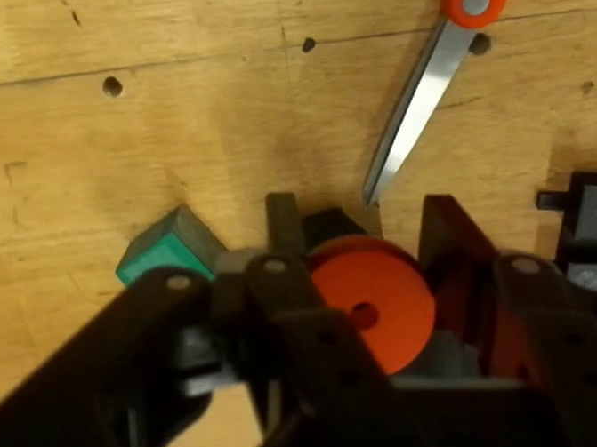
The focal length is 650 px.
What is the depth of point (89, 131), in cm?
30.5
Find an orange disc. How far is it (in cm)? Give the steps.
Pixel: (370, 283)
Edges: (334, 240), (424, 346)
Size in pixels = sqrt((424 - 334)^2 + (346 - 240)^2) = 139 px
Actual size: about 3.3 cm
Depth = focal length * actual size / size in pixels = 650 * 3.3 / 139 = 15.4 cm
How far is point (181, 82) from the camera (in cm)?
29.1
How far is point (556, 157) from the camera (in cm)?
28.5
